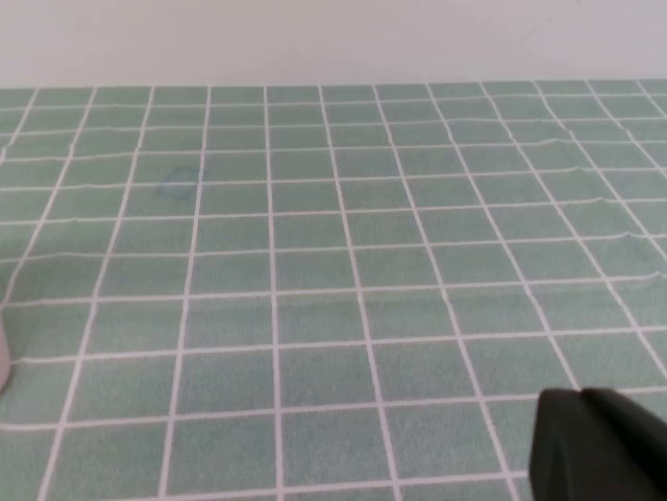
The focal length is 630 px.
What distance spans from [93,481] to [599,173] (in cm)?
40.8

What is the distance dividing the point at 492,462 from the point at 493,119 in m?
0.347

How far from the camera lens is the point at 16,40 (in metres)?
0.549

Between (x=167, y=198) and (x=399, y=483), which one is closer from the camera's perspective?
(x=399, y=483)

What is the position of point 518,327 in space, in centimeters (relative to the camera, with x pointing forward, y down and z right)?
(35.6, 3.8, 10.9)

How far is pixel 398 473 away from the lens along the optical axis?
284 mm

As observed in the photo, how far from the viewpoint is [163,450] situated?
0.954 ft

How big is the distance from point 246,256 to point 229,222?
0.128 feet

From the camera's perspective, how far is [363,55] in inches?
23.08

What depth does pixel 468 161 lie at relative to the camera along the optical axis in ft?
1.633

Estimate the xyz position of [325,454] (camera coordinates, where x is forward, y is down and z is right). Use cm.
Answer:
(29.0, 9.0, 0.0)

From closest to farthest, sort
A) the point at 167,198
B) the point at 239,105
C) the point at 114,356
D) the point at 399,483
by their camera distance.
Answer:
the point at 399,483 < the point at 114,356 < the point at 167,198 < the point at 239,105

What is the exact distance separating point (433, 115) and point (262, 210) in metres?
0.203

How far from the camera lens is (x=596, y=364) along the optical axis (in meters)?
0.336

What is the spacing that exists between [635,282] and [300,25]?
1.155 ft

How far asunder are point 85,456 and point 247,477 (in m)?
0.074

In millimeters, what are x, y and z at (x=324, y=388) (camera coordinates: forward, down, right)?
(319, 65, 0)

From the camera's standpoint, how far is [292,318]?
0.357 meters

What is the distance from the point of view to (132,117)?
54.0 centimetres

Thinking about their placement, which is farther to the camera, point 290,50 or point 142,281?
point 290,50

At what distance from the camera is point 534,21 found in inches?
22.64

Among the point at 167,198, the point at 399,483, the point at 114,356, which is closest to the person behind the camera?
the point at 399,483
